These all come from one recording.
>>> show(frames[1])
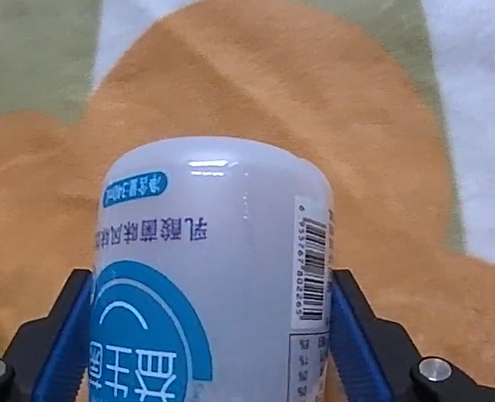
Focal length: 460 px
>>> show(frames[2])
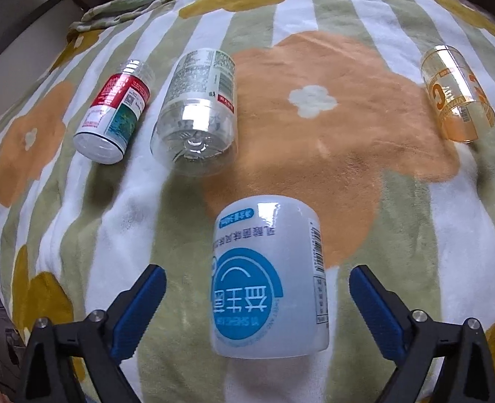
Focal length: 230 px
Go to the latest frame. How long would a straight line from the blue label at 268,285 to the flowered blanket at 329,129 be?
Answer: Approx. 13.3 cm.
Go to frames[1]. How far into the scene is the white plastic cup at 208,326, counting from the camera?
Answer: Approx. 8.7 cm.
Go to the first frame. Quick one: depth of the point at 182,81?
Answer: Approx. 16.6 cm.
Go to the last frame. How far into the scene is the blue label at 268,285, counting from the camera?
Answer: Approx. 8.6 cm.
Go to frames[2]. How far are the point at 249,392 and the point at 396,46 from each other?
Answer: Approx. 38.3 cm.
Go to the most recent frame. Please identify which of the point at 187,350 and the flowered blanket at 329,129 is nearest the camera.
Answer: The point at 187,350.
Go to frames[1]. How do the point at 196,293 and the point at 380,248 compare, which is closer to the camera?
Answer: The point at 196,293.
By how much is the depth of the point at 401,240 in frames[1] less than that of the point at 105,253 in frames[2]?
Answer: 2.3 cm.
